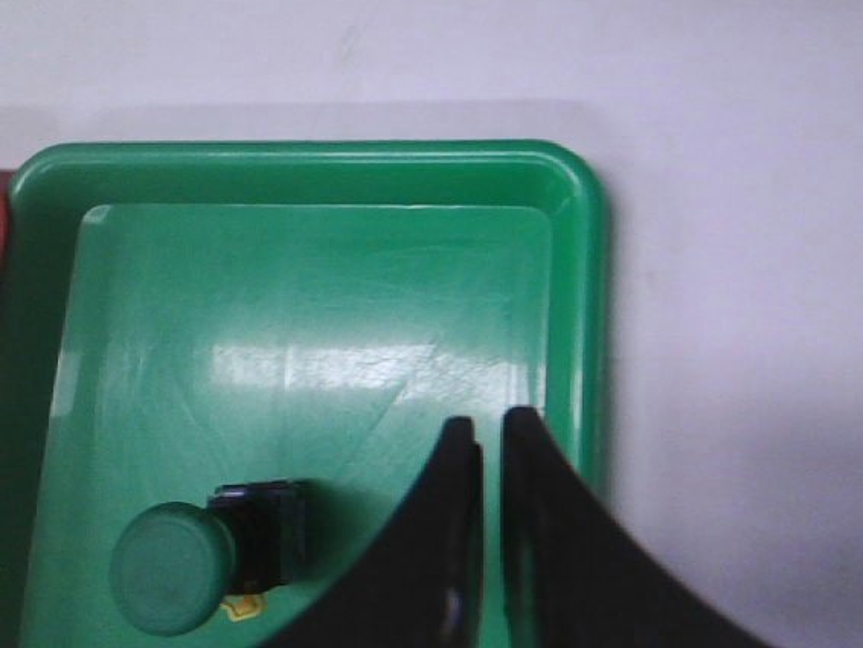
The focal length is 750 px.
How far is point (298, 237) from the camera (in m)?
0.32
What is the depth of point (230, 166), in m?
0.31
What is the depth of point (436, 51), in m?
0.33
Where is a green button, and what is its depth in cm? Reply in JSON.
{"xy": [174, 557], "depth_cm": 22.7}
